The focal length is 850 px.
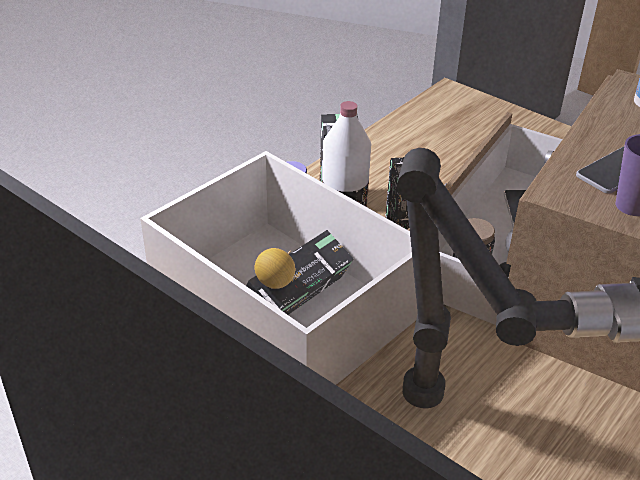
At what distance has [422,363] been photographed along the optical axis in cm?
133.3

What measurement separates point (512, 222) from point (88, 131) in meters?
1.996

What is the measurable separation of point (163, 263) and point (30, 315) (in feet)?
1.024

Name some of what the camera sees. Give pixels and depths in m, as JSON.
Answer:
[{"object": "phone", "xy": [603, 172], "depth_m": 1.378}]

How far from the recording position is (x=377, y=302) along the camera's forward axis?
1.390 metres

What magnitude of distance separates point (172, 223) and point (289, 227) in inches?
10.31

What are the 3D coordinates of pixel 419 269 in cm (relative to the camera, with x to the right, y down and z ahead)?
(14.2, 4.2, 121.7)

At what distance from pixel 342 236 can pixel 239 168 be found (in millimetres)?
231

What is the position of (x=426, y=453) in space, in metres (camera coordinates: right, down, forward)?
(0.095, 0.190, 0.762)

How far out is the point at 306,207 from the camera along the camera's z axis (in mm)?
1623

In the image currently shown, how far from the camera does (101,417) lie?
4.046ft

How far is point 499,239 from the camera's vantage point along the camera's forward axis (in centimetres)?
170.4

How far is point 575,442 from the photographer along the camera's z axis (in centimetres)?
133.1

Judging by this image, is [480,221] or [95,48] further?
[95,48]

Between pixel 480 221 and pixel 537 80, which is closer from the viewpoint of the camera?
pixel 480 221

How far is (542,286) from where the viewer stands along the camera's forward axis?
1400mm

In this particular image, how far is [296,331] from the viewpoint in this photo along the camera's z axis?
50.49 inches

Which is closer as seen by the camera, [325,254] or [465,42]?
[325,254]
